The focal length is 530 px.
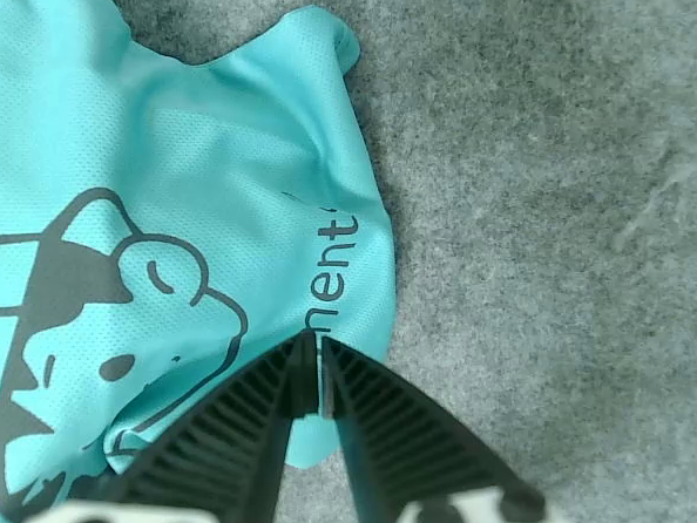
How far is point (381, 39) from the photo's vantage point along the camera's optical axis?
0.209 m

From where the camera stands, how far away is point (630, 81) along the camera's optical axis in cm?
21.0

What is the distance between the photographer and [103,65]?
0.160m

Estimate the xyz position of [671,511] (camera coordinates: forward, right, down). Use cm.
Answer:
(25.8, 15.7, 12.2)

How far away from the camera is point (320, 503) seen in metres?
0.261

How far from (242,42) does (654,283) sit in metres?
0.200

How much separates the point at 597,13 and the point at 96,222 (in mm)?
195

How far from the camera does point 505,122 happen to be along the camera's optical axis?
8.48 inches

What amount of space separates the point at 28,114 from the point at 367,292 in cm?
12.4

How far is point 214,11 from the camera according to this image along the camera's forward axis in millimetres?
208

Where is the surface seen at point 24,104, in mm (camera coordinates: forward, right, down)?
(154, -94, -46)

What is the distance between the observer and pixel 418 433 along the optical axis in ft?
0.316

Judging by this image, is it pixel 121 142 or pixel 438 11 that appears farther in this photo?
pixel 438 11

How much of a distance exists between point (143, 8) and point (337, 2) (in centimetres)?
7.6

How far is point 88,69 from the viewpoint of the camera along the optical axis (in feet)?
0.510

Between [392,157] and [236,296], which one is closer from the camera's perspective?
[236,296]

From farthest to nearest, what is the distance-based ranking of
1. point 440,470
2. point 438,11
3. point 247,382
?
point 438,11 → point 247,382 → point 440,470

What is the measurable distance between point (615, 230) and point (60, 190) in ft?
0.683

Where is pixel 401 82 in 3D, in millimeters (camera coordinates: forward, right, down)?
(213, 21, -72)

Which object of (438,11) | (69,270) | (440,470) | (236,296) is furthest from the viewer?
(438,11)

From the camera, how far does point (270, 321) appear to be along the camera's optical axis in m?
0.187

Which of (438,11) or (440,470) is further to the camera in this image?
(438,11)
